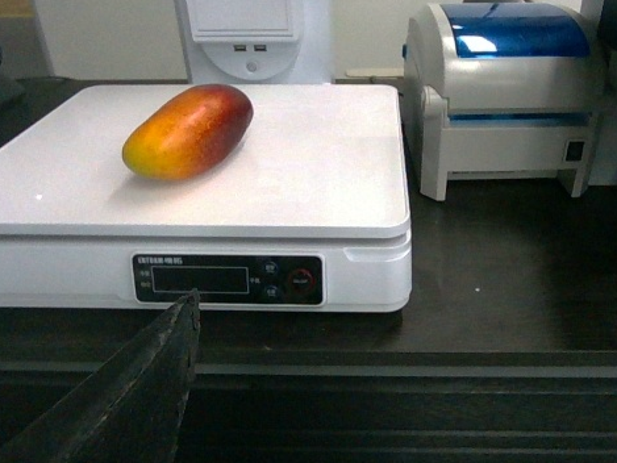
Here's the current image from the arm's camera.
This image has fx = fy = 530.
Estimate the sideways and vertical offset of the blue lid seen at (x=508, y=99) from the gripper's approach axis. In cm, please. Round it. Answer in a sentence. The sideways and vertical offset from the gripper's axis to the blue lid seen at (x=508, y=99) is 12 cm to the right and 11 cm down.
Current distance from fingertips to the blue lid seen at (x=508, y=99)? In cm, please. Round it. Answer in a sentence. The distance separating the blue lid seen at (x=508, y=99) from the fingertips is 43 cm.
